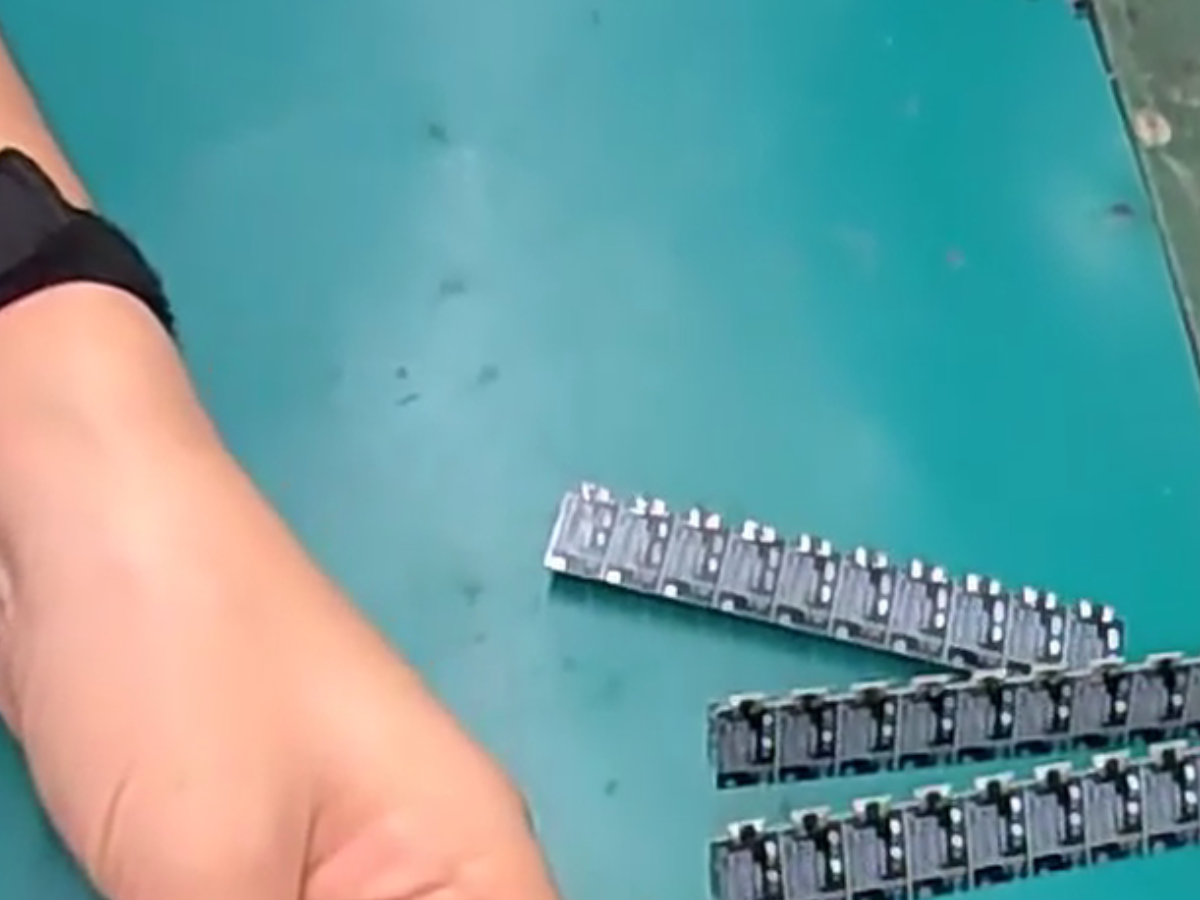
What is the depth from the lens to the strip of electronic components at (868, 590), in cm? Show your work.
Edges: (552, 525), (1119, 659)
Real size across the line of sight ≈ 11.1 cm
Apparent size = √((1119 − 552)² + (659 − 525)²) = 583 px
Focal length ≈ 1510 px
Distance from the camera = focal length × real size / apparent size = 1510 × 11.1 / 583 = 28.7 cm
